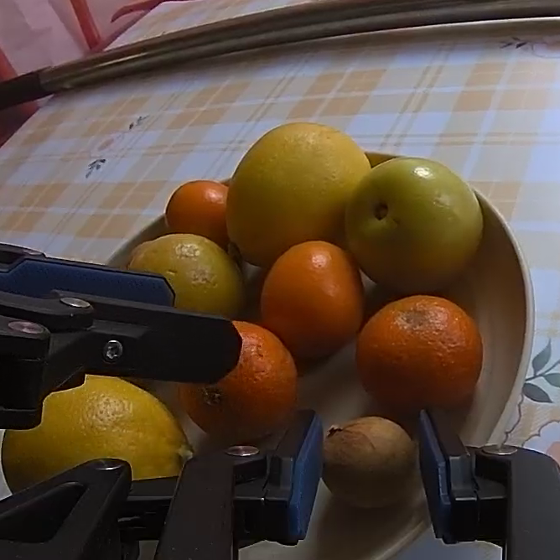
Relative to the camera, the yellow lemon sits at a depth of 16.9 cm.
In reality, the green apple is 4.7 cm wide.
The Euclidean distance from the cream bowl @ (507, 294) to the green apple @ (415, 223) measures 3.7 cm.
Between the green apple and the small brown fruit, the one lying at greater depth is the green apple.
